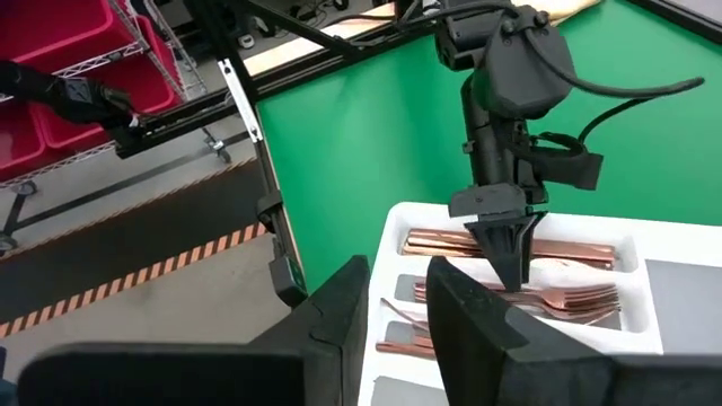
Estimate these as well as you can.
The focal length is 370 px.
1. Estimate the true distance between the point at [165, 46] and the point at [58, 31]. In meters, please. Just the number.
0.41
2. Estimate how far from the lens the point at [55, 254] is. In meters, please. Just the number.
1.99
3. In this picture, how far from the camera is the point at [222, 166]? In meters, please. Just the number.
2.09
